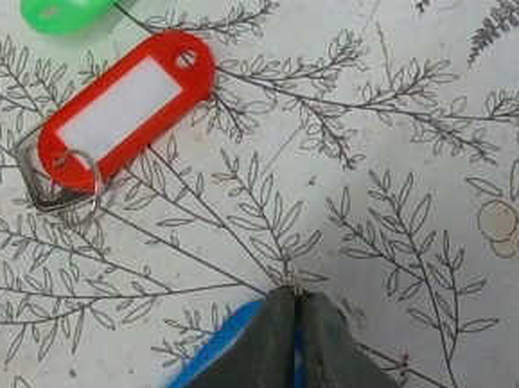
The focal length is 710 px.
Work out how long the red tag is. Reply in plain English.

48 mm.

